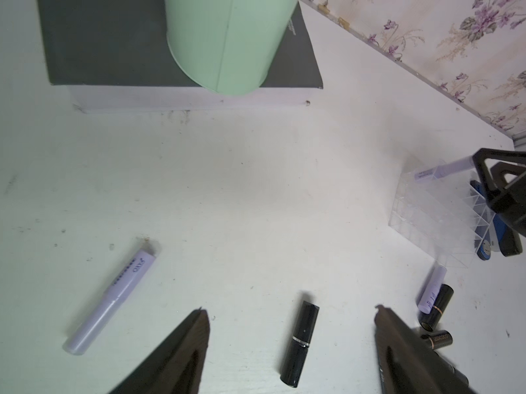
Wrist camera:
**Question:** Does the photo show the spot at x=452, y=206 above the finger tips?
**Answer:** yes

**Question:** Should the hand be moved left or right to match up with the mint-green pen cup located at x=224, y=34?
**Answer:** left

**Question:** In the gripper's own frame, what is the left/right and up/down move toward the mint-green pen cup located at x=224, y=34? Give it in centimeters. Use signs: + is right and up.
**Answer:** -5.4, 11.4

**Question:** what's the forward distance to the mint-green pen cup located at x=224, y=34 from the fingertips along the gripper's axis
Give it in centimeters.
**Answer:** 14.2

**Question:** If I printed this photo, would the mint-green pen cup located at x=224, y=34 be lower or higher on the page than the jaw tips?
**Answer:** higher

